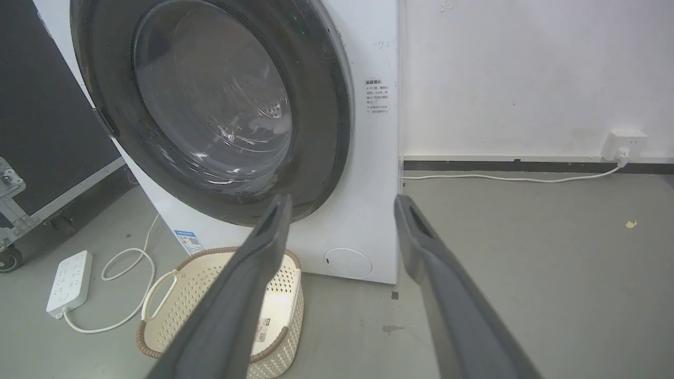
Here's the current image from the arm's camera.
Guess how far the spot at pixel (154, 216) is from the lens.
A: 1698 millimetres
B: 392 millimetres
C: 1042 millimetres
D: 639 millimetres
C
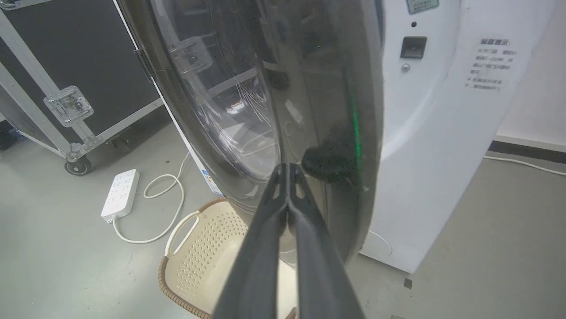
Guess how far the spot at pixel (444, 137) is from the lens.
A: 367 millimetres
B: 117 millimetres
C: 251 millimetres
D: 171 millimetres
C
